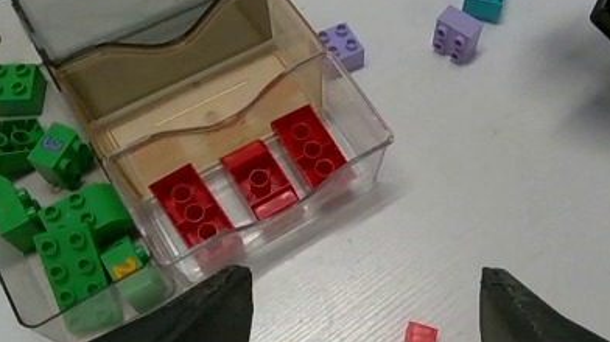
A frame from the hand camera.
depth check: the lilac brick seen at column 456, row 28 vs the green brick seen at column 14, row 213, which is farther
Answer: the lilac brick
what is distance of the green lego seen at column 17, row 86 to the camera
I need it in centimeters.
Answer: 43.1 centimeters
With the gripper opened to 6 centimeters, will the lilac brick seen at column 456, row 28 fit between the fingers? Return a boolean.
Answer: true
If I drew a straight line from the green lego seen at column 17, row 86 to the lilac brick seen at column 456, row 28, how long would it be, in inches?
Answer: 12.7 inches
